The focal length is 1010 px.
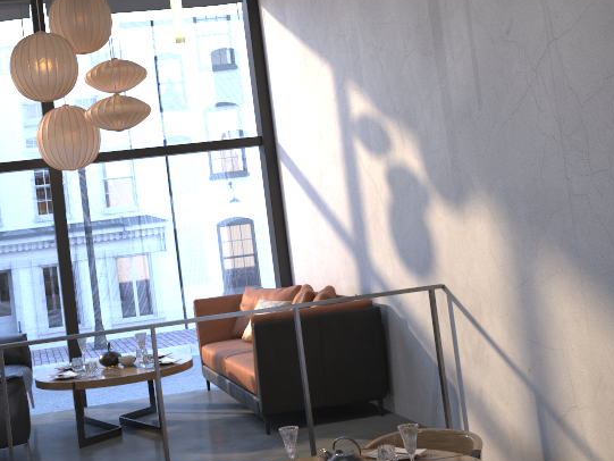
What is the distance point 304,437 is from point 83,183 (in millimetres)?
3292

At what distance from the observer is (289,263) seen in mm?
8572

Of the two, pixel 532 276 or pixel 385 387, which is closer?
pixel 532 276

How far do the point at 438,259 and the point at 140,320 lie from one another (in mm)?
3579

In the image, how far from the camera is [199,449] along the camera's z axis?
609 cm

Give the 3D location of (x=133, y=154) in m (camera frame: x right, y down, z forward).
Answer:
(-1.44, -0.63, 8.27)

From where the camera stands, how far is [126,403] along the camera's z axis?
8022 mm

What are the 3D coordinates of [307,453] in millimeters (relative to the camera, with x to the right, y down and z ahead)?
(-6, 1234, 5700)

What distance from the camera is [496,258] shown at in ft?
16.1

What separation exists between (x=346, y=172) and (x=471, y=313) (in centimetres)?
188

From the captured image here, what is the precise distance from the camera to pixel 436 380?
19.1ft

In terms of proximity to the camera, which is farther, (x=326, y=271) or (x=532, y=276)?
(x=326, y=271)

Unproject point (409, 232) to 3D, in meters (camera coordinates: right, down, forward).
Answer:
(0.59, 0.01, 5.93)

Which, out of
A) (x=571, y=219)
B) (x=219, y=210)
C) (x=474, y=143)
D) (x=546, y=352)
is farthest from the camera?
(x=219, y=210)

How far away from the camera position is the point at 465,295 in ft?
17.4

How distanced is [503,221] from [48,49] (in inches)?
132

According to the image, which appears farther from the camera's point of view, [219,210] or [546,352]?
[219,210]

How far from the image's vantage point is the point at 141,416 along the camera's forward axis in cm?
738

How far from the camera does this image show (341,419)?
653 centimetres

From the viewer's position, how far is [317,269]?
25.7 ft

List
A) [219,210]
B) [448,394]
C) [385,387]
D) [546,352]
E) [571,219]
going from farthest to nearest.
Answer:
[219,210] > [385,387] > [448,394] > [546,352] > [571,219]

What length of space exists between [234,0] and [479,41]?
414 centimetres

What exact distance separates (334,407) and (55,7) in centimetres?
342
